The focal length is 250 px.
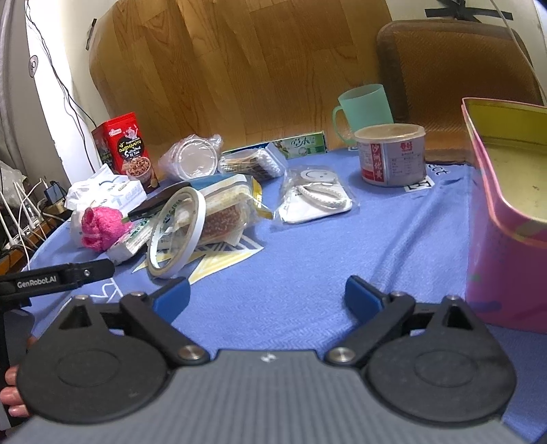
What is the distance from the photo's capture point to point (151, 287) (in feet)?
0.709

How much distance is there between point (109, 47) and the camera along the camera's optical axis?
0.484 meters

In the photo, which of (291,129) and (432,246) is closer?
(432,246)

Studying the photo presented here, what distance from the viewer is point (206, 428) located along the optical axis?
3.3cm

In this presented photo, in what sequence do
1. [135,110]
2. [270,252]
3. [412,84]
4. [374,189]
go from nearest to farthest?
[270,252] < [374,189] < [412,84] < [135,110]

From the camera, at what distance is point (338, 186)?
265mm

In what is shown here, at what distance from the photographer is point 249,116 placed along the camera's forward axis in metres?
0.528

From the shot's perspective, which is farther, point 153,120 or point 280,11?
point 153,120

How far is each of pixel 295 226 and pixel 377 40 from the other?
0.396 metres

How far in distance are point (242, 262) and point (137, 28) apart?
2.121ft

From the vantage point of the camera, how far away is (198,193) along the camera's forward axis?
0.739 ft

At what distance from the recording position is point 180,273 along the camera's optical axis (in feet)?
0.729

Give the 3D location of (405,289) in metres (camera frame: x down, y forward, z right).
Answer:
(0.043, 0.136, 0.086)

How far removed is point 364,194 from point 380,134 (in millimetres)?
71

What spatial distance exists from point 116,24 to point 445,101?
799mm

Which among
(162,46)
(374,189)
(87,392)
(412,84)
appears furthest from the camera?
(162,46)

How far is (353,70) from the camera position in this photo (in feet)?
1.338

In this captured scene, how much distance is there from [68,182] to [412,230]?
87.9 cm

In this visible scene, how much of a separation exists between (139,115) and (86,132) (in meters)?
0.279

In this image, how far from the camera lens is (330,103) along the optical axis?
45.9cm

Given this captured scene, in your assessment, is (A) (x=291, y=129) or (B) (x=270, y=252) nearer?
(B) (x=270, y=252)

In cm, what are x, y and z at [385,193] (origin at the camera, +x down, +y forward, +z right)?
(-2.7, 24.3, 12.3)

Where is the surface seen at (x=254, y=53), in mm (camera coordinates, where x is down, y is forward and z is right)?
(-339, 442, -23)
